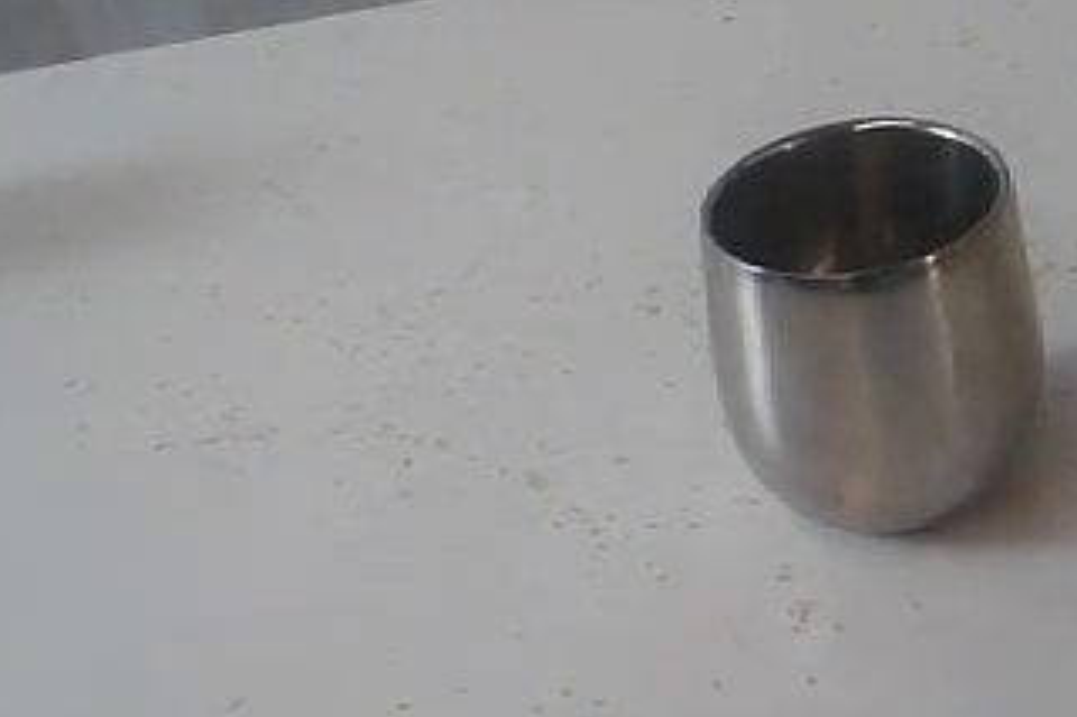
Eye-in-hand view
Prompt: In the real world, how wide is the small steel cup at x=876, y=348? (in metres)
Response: Around 0.069 metres across.

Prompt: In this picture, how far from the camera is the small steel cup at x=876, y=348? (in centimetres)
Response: Depth: 33.2 centimetres.

